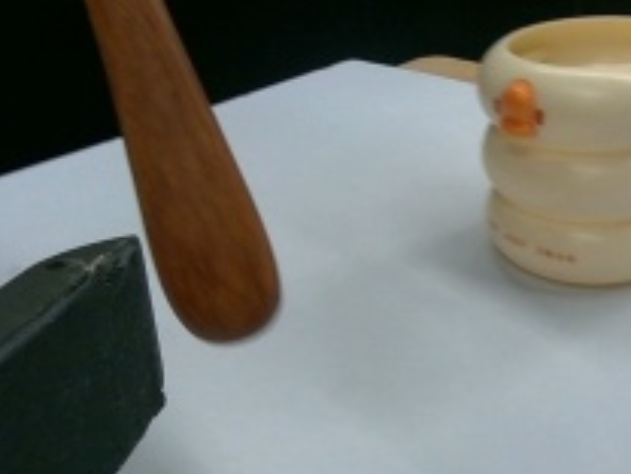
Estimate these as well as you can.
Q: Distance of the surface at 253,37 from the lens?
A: 92.5 cm
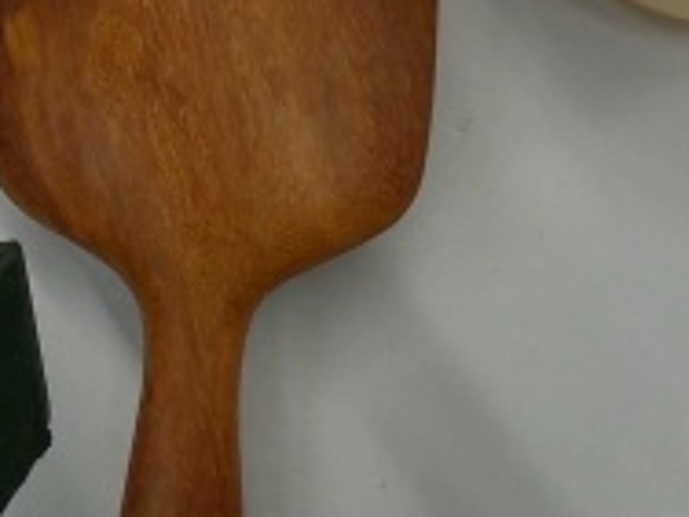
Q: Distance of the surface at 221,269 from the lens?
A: 14.2 cm
